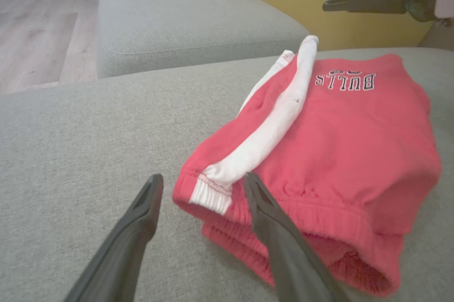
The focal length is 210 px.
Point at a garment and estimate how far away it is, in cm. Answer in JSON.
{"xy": [329, 131], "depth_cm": 14.3}
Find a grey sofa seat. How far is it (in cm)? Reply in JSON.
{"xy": [46, 156], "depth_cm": 18.0}
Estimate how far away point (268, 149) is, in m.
0.125
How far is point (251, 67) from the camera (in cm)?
29.8
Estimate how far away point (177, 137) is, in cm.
19.1
